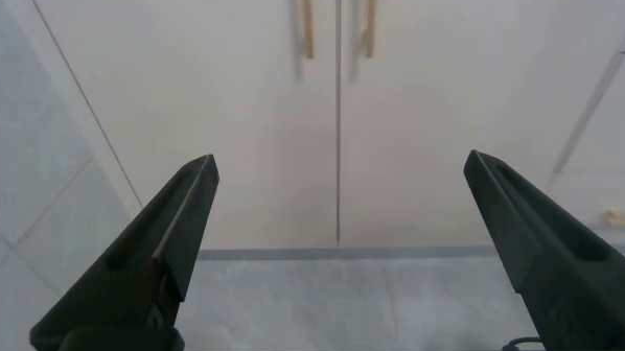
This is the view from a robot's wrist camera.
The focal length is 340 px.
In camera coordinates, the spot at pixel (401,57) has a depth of 492 mm.
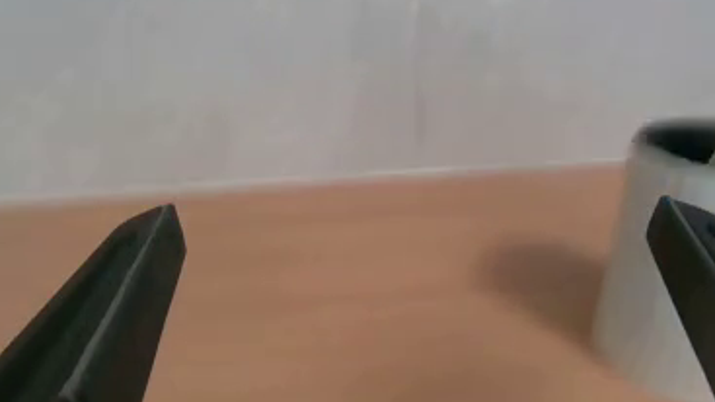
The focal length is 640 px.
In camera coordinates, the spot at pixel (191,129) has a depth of 908 mm.
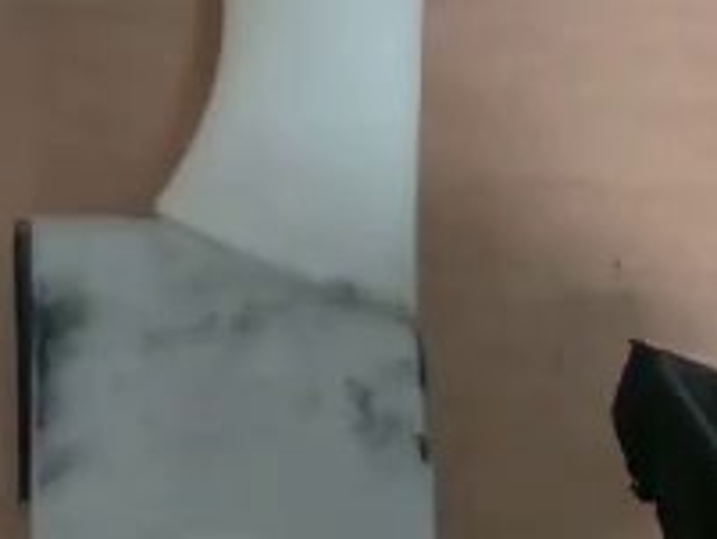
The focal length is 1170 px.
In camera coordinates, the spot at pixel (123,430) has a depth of 133 mm.
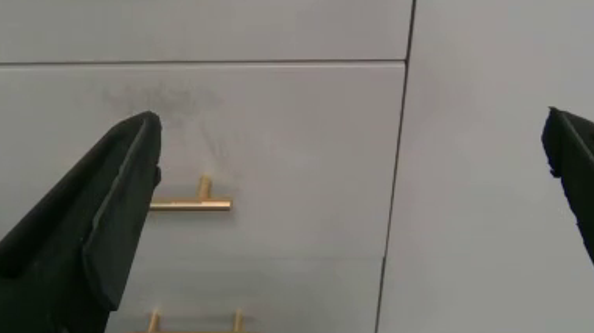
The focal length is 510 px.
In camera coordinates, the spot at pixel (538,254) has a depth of 482 mm.
